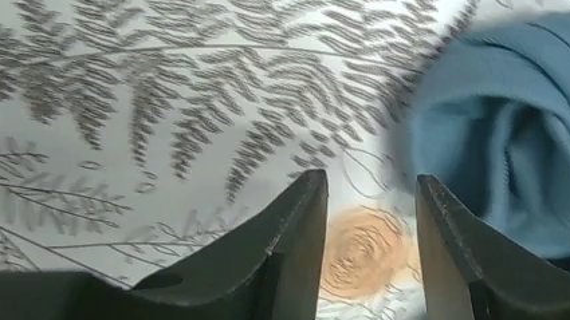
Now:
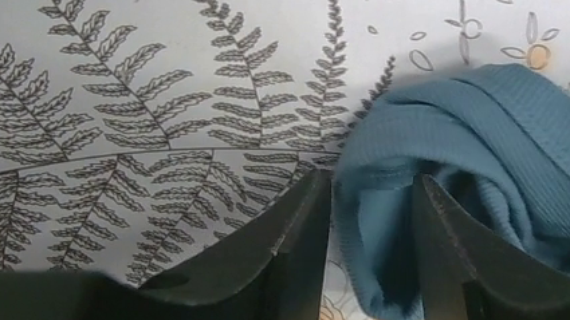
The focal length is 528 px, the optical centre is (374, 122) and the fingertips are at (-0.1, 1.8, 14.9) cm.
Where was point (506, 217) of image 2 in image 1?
[569, 147]
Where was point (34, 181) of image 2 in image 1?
[173, 61]
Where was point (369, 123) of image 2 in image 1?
[448, 61]
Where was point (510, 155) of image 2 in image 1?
out of view
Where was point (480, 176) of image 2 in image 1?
[547, 110]
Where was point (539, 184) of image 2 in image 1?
out of view
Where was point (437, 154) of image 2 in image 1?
[507, 91]
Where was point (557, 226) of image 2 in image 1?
out of view
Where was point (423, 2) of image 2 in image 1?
out of view
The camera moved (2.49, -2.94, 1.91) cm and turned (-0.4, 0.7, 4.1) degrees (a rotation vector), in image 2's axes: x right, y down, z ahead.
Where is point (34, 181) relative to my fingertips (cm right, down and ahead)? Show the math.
Same point in image 1: (173, 61)
Lens distortion: small
Without the rotation = (173, 61) rotated by (0.4, -0.7, -4.1) degrees = (161, 72)
Disparity in x = 161 - 34 = 127 px
Pixels from centre = 161 - 374 = -213 px
Depth = (focal length * move right - pixels from centre * move ahead) / disparity = (528 * 2.49 - (-213) * 1.91) / 127 = (1314.72 - (-406.83)) / 127 = 1721.55 / 127 = 13.6 cm
Right of the camera = (x - centre x) * depth / focal length = (34 - 374) * 13.6 / 528 = -8.8 cm
Down from the camera = (y - centre y) * depth / focal length = (181 - 122) * 13.6 / 528 = 1.5 cm
From the fingertips = (right, down, depth) - fingertips = (-8.8, 1.5, 13.6) - (-0.1, 1.8, 14.9) = (-8.7, -0.3, -1.3) cm
Would the fingertips close on that exact spot? no
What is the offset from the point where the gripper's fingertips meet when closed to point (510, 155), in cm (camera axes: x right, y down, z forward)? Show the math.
Same point in image 1: out of view, so can't triangulate
Depth by eye ~ 16.1 cm
Right of the camera = (x - centre x) * depth / focal length = (510 - 374) * 16.1 / 528 = 4.1 cm
Down from the camera = (y - centre y) * depth / focal length = (155 - 122) * 16.1 / 528 = 1.0 cm
From the fingertips = (right, down, depth) - fingertips = (4.1, 1.0, 16.1) - (-0.1, 1.8, 14.9) = (4.2, -0.8, 1.2) cm
Would the fingertips close on that exact spot? maybe
